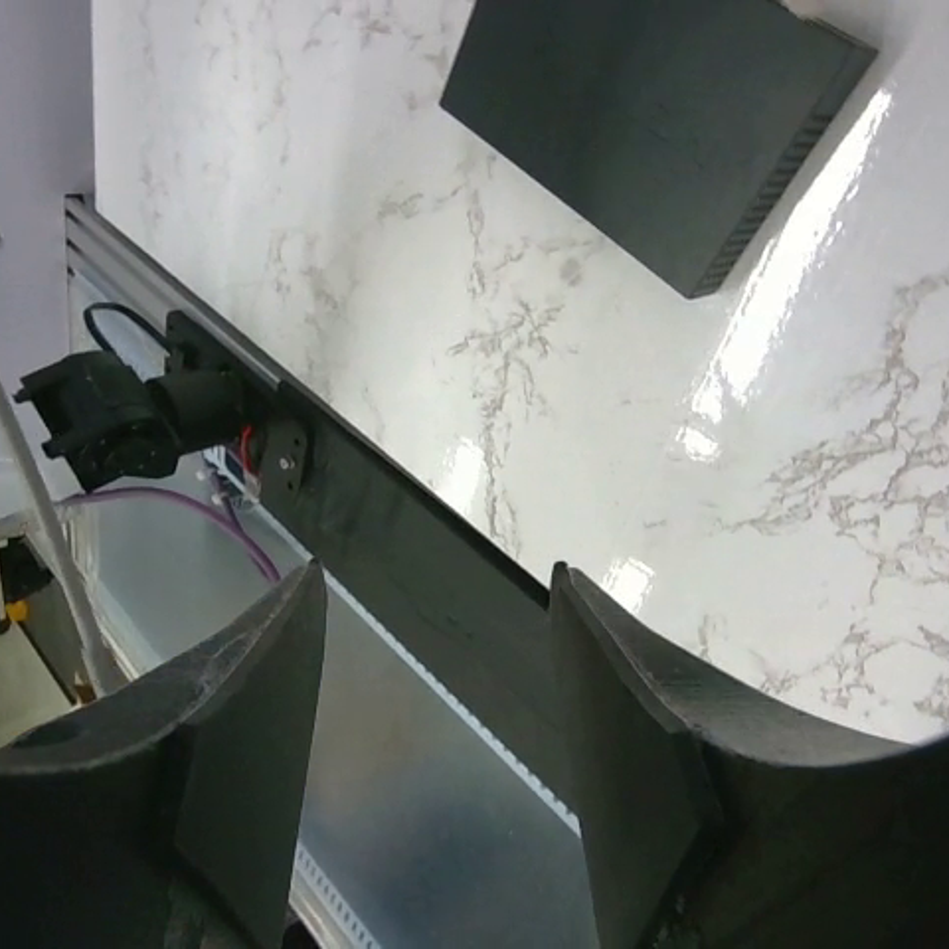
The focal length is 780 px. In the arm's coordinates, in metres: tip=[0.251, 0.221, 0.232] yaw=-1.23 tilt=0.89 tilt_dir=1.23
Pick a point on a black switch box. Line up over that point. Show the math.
Black switch box: pixel (667, 117)
Going straight down, the gripper lands at: (836, 382)
Gap right in the picture ≈ -0.067 m
Gap up in the picture ≈ 0.097 m
Picture right, in the arm's axes = (cos(yaw), sin(yaw)) = (cos(-1.23), sin(-1.23)) = (0.334, -0.942)
Picture up, in the arm's axes = (-sin(yaw), cos(yaw)) = (0.942, 0.334)
Move = gap right × picture right + gap up × picture up = -0.067 × (0.334, -0.942) + 0.097 × (0.942, 0.334) = (0.069, 0.096) m
Goal = tip + move = (0.251, 0.221) + (0.069, 0.096) = (0.320, 0.317) m
Distance to move = √(0.069² + 0.096²) = 0.118 m
Lined up already (within 0.02 m)? 0.118 ≥ 0.02, so no
